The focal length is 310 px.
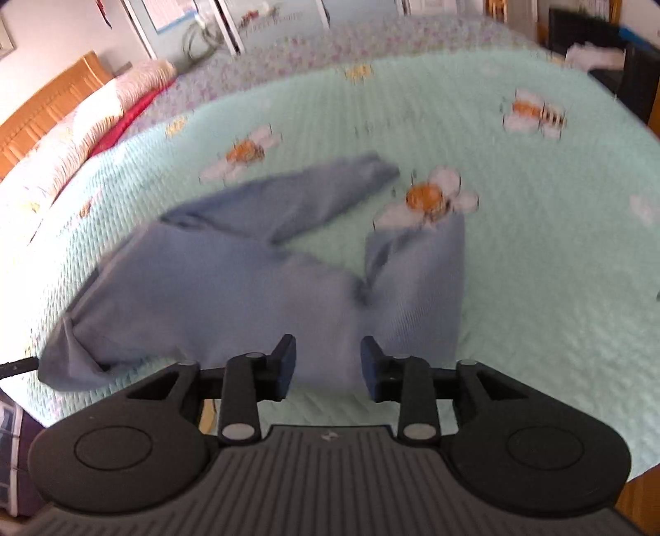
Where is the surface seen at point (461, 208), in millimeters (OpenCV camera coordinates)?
(163, -78, 360)

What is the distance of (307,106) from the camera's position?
636 mm

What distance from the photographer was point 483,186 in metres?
0.372

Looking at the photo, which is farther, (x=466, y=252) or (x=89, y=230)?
(x=89, y=230)

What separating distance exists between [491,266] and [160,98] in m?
1.635

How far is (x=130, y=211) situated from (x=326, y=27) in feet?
6.733

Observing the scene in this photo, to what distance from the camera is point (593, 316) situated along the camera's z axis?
23.6cm

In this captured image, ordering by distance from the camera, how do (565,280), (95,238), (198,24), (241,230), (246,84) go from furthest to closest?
(198,24), (246,84), (95,238), (241,230), (565,280)

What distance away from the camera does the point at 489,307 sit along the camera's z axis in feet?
0.925

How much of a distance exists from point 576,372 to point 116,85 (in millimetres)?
1843

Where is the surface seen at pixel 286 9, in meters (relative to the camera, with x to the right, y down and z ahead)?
(-0.330, -1.896, 1.622)

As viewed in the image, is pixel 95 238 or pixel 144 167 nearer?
pixel 95 238

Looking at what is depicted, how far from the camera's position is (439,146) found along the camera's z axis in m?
0.441

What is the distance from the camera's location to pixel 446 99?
52.7 centimetres

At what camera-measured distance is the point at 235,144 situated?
0.611 meters

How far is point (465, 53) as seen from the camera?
0.681m

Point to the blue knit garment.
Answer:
[255, 284]

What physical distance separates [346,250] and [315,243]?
0.145 ft
